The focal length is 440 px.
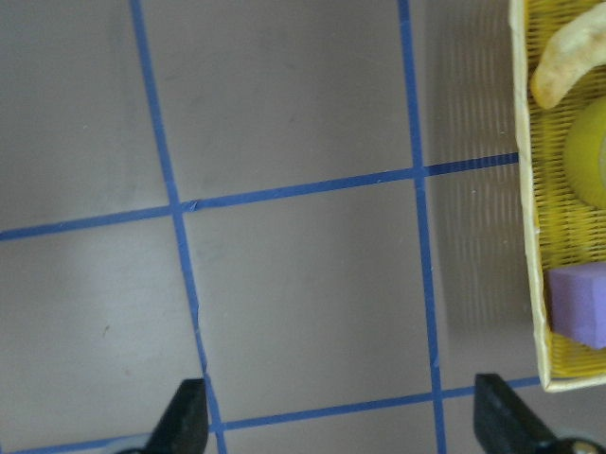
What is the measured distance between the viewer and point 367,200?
0.428 meters

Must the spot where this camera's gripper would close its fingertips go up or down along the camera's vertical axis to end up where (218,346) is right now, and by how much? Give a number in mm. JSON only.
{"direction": "down", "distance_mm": 67}

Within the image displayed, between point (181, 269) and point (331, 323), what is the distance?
0.533 feet

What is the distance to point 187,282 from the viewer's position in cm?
44.3

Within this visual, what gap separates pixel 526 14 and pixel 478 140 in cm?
11.6

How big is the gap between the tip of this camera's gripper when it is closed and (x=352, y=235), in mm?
282

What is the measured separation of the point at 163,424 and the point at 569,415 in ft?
1.678

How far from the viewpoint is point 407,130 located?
0.415 meters

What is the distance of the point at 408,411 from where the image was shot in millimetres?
475

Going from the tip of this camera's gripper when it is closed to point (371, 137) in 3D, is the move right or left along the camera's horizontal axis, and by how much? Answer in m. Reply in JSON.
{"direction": "right", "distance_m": 0.051}

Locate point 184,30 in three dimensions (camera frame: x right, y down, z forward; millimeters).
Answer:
(-108, -176, 394)

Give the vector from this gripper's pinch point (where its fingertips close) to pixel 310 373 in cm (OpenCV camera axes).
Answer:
(-0.6, 9.7, 30.4)

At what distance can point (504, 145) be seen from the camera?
0.419 meters

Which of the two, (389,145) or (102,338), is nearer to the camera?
(389,145)

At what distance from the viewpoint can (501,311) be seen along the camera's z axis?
1.485 ft

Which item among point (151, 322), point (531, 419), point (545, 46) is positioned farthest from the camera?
point (151, 322)

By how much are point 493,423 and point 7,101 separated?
46.5 centimetres

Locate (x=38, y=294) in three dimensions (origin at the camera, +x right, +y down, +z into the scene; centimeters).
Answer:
(-27.0, 6.8, 44.4)

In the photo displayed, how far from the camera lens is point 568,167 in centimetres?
41.0

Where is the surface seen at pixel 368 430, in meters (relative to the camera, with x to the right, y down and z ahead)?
(0.069, 0.222, 0.479)

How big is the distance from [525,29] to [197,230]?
35.6cm

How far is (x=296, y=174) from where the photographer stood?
0.422 meters

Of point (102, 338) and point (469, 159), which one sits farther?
point (102, 338)

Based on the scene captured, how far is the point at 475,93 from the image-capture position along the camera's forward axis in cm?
40.9

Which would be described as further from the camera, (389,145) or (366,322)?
(366,322)

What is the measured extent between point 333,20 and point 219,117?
136mm

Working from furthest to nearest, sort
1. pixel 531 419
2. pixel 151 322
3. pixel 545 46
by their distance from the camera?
pixel 151 322, pixel 545 46, pixel 531 419
